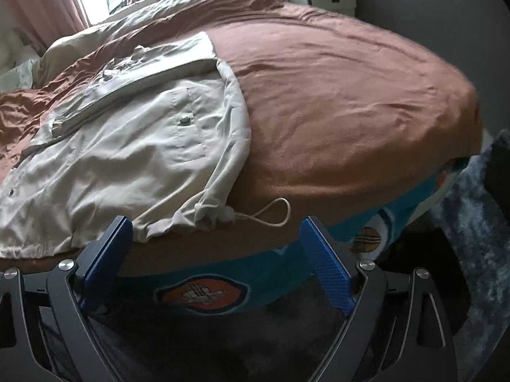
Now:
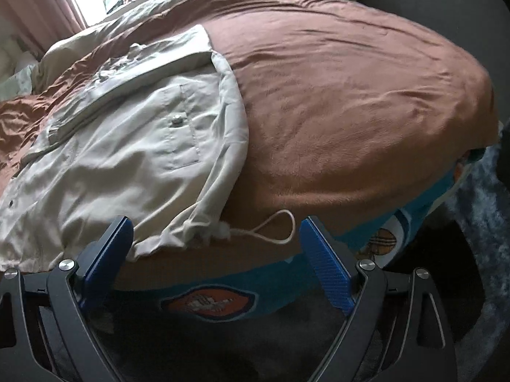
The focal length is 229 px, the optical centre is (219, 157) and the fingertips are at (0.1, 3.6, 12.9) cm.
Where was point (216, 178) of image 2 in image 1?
[223, 169]
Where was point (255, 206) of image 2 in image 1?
[255, 194]
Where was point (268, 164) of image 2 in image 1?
[266, 160]
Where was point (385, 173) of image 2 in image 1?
[370, 171]
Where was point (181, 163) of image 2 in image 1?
[190, 156]
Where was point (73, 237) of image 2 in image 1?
[84, 222]
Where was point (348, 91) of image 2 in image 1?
[339, 101]
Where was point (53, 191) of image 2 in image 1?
[62, 179]
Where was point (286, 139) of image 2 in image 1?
[282, 140]
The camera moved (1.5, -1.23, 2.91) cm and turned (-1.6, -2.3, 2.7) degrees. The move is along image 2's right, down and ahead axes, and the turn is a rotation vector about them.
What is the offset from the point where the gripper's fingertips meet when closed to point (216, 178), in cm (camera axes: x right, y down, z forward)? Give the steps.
In image 1: (223, 169)
Lens distortion: small
With the camera's turn undone = (223, 169) rotated by (1.6, 2.3, -2.7) degrees = (233, 162)
Parallax in x = 233 - 216 = 17 px
Pixels from centre = 233 - 219 = 14 px
Depth = (focal length × move right - pixels from centre × move ahead) / parallax = (229 × 1.5 - 14 × 2.91) / 17 = (343.5 - 40.74) / 17 = 302.76 / 17 = 17.8 cm
Right of the camera = (x - centre x) × depth / focal length = (216 - 219) × 17.8 / 229 = -0.2 cm
Down from the camera = (y - centre y) × depth / focal length = (178 - 157) × 17.8 / 229 = 1.6 cm
Offset = (right, down, depth) - fingertips = (-0.2, 1.6, 17.8) - (0.1, 3.6, 12.9) = (-0.3, -2.0, 4.9) cm
Is that point where the fingertips would close? no
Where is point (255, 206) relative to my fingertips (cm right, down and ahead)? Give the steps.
In image 1: (255, 194)
Lens distortion: small
With the camera's turn undone = (255, 194) rotated by (1.6, 2.3, -2.7) degrees = (266, 186)
Parallax in y = 186 - 206 = -20 px
Pixels from centre = 186 - 157 = 29 px
Depth = (focal length × move down - pixels from centre × move ahead) / parallax = (229 × (-1.23) - 29 × 2.91) / (-20) = (-281.67 - 84.39) / (-20) = -366.06 / (-20) = 18.3 cm
Right of the camera = (x - centre x) × depth / focal length = (255 - 219) × 18.3 / 229 = 2.9 cm
Down from the camera = (y - centre y) × depth / focal length = (206 - 157) × 18.3 / 229 = 3.9 cm
Offset = (right, down, depth) - fingertips = (2.9, 3.9, 18.3) - (0.1, 3.6, 12.9) = (2.8, 0.3, 5.4) cm
Is that point where the fingertips would close? no
